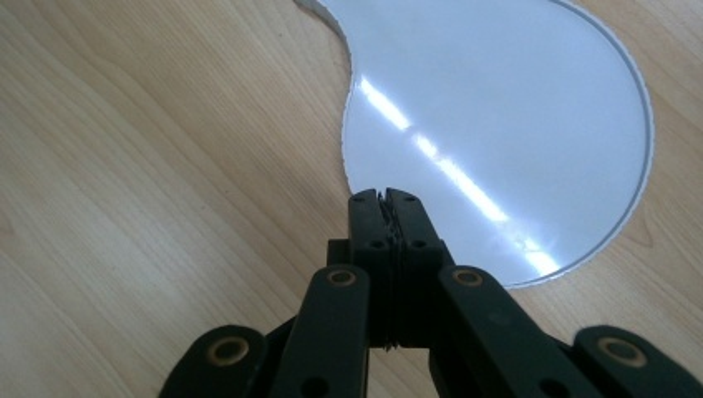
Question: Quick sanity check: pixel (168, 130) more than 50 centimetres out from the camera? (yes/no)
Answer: no

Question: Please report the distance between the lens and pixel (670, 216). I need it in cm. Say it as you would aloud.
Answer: twenty-one centimetres

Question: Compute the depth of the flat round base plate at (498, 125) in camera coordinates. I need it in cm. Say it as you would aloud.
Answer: twenty centimetres

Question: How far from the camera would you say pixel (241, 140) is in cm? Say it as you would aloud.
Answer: twenty-two centimetres

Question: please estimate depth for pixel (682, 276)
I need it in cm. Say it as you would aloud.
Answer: twenty-one centimetres

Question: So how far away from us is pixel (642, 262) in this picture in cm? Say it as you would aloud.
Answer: twenty-one centimetres

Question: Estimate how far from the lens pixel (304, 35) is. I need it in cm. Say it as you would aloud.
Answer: twenty-two centimetres

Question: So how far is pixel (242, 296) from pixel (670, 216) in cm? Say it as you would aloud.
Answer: twenty-six centimetres

